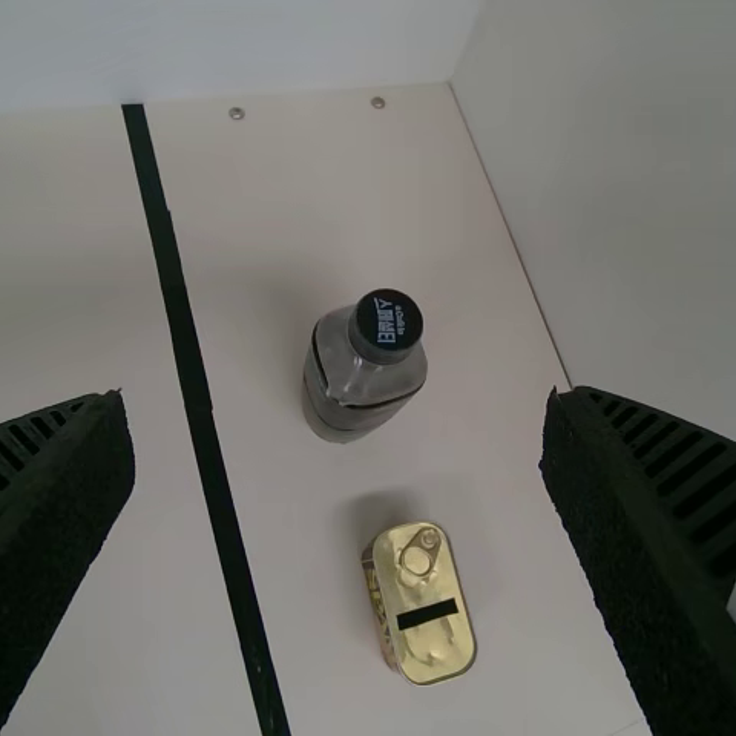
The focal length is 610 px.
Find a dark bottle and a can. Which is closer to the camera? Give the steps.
Dark bottle: at (365, 361), depth ~ 34.1 cm
Can: at (408, 563), depth ~ 40.7 cm
Compare the depths: 34.1 < 40.7
Answer: dark bottle
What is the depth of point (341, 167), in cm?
56.1
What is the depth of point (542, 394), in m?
0.527
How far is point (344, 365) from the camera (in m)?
0.354
